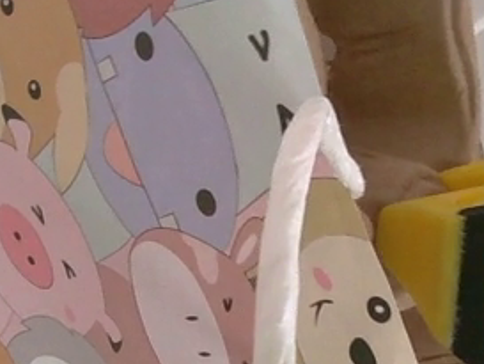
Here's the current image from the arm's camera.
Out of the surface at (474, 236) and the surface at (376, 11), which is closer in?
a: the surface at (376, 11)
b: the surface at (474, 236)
b
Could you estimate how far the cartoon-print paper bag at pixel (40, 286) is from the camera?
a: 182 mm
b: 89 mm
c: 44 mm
a
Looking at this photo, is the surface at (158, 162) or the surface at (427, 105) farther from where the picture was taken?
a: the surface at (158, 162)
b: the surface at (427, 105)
b
